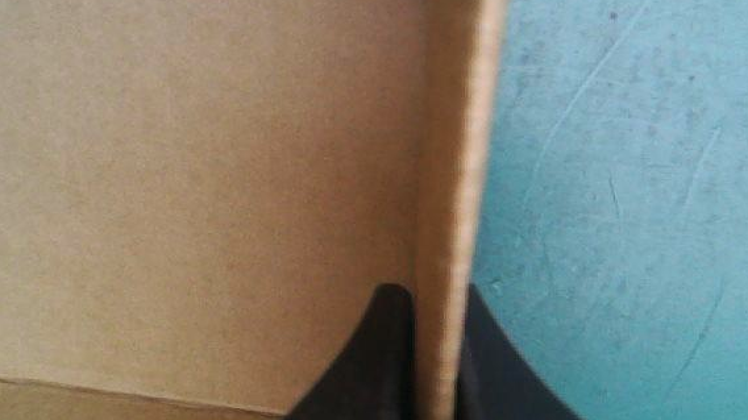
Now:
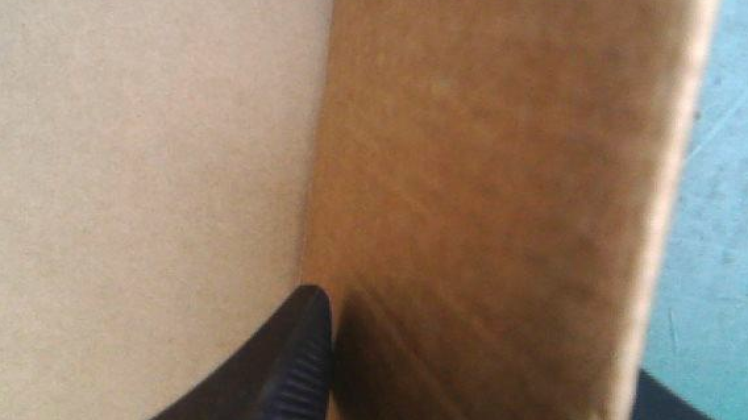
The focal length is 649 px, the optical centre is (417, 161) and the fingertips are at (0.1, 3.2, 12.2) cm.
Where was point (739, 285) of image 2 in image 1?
[664, 153]
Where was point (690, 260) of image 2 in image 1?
[622, 134]
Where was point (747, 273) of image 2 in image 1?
[669, 142]
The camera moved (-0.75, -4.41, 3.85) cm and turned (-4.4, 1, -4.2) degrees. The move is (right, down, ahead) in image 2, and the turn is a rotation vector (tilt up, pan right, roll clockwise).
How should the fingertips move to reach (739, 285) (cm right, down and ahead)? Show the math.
Same point in image 1: (664, 153)
Lens distortion: small
With the camera's turn undone = (664, 153) rotated by (4.4, -1, 4.2) degrees = (654, 121)
Shift in y = 121 − 285 = -164 px
Pixels from centre = 121 − 161 = -40 px
Depth = (focal length × move down − pixels from centre × move ahead) ÷ shift = (649 × (-4.41) − (-40) × 3.85) ÷ (-164) = (-2862.09 − (-154)) ÷ (-164) = -2708.09 ÷ (-164) = 16.5 cm
Right of the camera = (x − centre x) × depth ÷ focal length = (739 − 417) × 16.5 ÷ 649 = 8.2 cm
Down from the camera = (y − centre y) × depth ÷ focal length = (285 − 161) × 16.5 ÷ 649 = 3.2 cm
From the fingertips = (right, down, depth) − fingertips = (8.2, 3.2, 16.5) − (0.1, 3.2, 12.2) = (8.1, 0.0, 4.3) cm
Between the fingers? no
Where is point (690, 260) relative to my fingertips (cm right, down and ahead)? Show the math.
Same point in image 1: (622, 134)
Lens distortion: small
With the camera's turn undone = (622, 134) rotated by (4.4, -1, 4.2) degrees = (614, 99)
Shift in y = 99 − 260 = -161 px
Pixels from centre = 99 − 161 = -62 px
Depth = (focal length × move down − pixels from centre × move ahead) ÷ shift = (649 × (-4.41) − (-62) × 3.85) ÷ (-161) = (-2862.09 − (-238.7)) ÷ (-161) = -2623.39 ÷ (-161) = 16.3 cm
Right of the camera = (x − centre x) × depth ÷ focal length = (690 − 417) × 16.3 ÷ 649 = 6.9 cm
Down from the camera = (y − centre y) × depth ÷ focal length = (260 − 161) × 16.3 ÷ 649 = 2.5 cm
From the fingertips = (right, down, depth) − fingertips = (6.9, 2.5, 16.3) − (0.1, 3.2, 12.2) = (6.8, -0.7, 4.1) cm
Between the fingers? no
